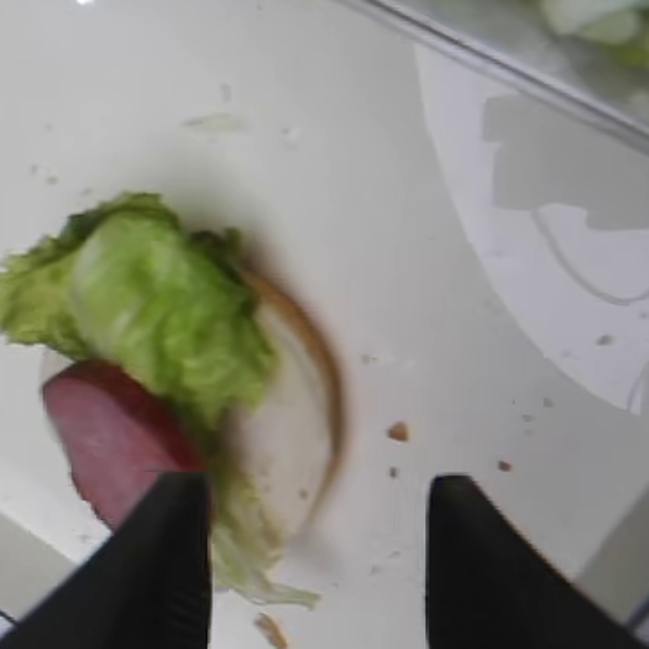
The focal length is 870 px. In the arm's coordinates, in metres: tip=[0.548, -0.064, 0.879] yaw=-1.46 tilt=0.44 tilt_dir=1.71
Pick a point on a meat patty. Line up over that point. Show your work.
Meat patty: at (122, 437)
Going straight down, the gripper lands at: (500, 297)
Error right in the picture ≈ -0.082 m
Error up in the picture ≈ -0.038 m
Picture right, in the arm's axes = (cos(yaw), sin(yaw)) = (cos(-1.46), sin(-1.46)) = (0.111, -0.994)
Picture up, in the arm's axes = (-sin(yaw), cos(yaw)) = (0.994, 0.111)
Move = error right · picture right + error up · picture up = -0.082 · (0.111, -0.994) + (-0.038) · (0.994, 0.111) = (-0.047, 0.077) m
New position = tip + move = (0.548, -0.064) + (-0.047, 0.077) = (0.501, 0.013) m
Length of the move = √((-0.047)² + 0.077²) = 0.090 m
Lined up already (within 0.02 m)? 0.090 ≥ 0.02, so no
